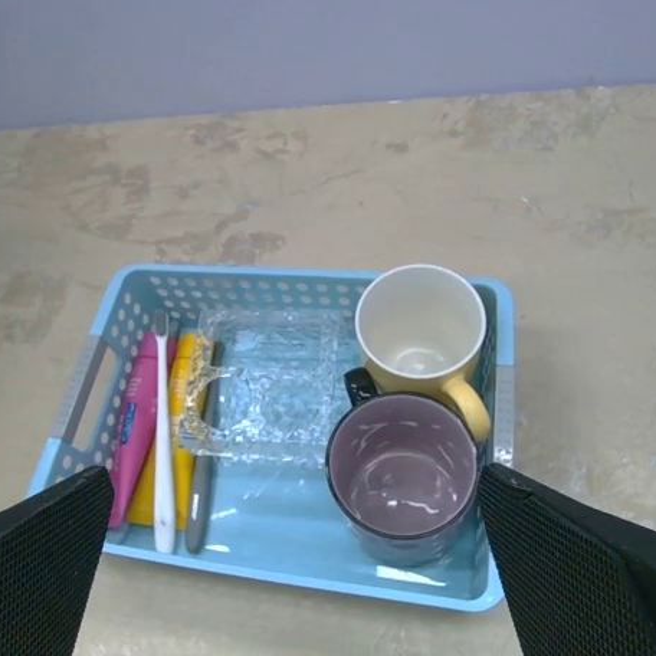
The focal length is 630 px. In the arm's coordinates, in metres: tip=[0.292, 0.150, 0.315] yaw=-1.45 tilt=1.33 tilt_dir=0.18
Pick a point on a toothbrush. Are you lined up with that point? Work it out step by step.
Toothbrush: at (164, 475)
Spot straight below the gripper: (395, 638)
Gap right in the image: about -0.155 m
Gap up in the image: about 0.108 m
Image right, in the arm's axes = (cos(yaw), sin(yaw)) = (cos(-1.45), sin(-1.45)) = (0.121, -0.993)
Image up, in the arm's axes = (-sin(yaw), cos(yaw)) = (0.993, 0.121)
Move = gap right * image right + gap up * image up = -0.155 * (0.121, -0.993) + 0.108 * (0.993, 0.121) = (0.088, 0.167) m
New position = tip + move = (0.292, 0.150) + (0.088, 0.167) = (0.380, 0.317) m
Length of the move = sqrt(0.088^2 + 0.167^2) = 0.189 m
Lined up (within 0.02 m)? 0.189 >= 0.02, so no
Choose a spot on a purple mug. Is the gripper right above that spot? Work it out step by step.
Purple mug: at (402, 465)
Spot straight below the gripper: (395, 638)
Gap right in the image: about 0.014 m
Gap up in the image: about 0.109 m
Image right, in the arm's axes = (cos(yaw), sin(yaw)) = (cos(-1.45), sin(-1.45)) = (0.121, -0.993)
Image up, in the arm's axes = (-sin(yaw), cos(yaw)) = (0.993, 0.121)
Move = gap right * image right + gap up * image up = 0.014 * (0.121, -0.993) + 0.109 * (0.993, 0.121) = (0.110, -0.001) m
New position = tip + move = (0.292, 0.150) + (0.110, -0.001) = (0.402, 0.149) m
Length of the move = sqrt(0.110^2 + (-0.001)^2) = 0.110 m
Lined up (within 0.02 m)? 0.110 >= 0.02, so no
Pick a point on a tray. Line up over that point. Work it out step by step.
Tray: at (282, 541)
Spot straight below the gripper: (395, 638)
Gap right in the image: about -0.073 m
Gap up in the image: about 0.063 m
Image right, in the arm's axes = (cos(yaw), sin(yaw)) = (cos(-1.45), sin(-1.45)) = (0.121, -0.993)
Image up, in the arm's axes = (-sin(yaw), cos(yaw)) = (0.993, 0.121)
Move = gap right * image right + gap up * image up = -0.073 * (0.121, -0.993) + 0.063 * (0.993, 0.121) = (0.054, 0.080) m
New position = tip + move = (0.292, 0.150) + (0.054, 0.080) = (0.346, 0.230) m
Length of the move = sqrt(0.054^2 + 0.080^2) = 0.097 m
Lined up to begin with (within 0.02 m)? 0.097 >= 0.02, so no
